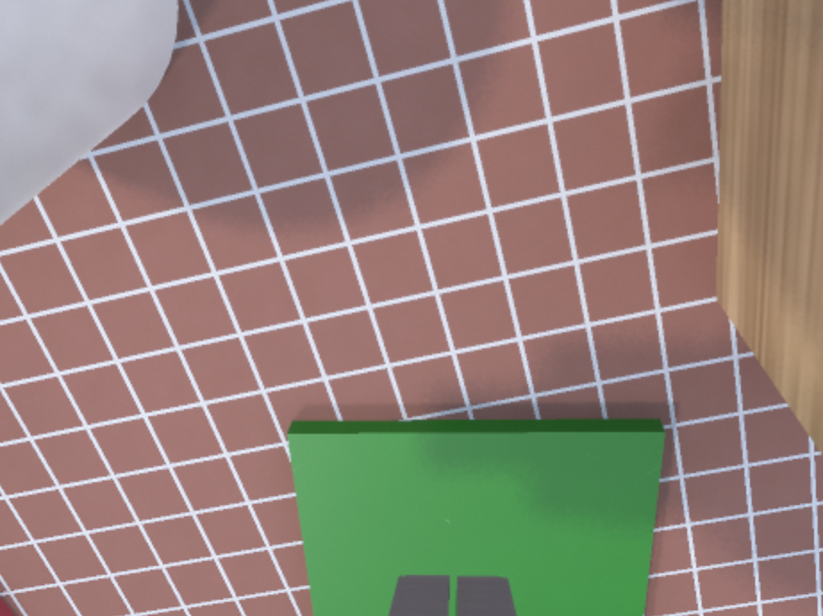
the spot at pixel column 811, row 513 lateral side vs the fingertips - right
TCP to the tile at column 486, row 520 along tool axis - 4.7 centimeters
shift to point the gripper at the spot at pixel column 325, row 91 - 2.1 centimeters left, then 5.6 centimeters up
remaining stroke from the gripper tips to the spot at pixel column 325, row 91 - 5.0 centimeters
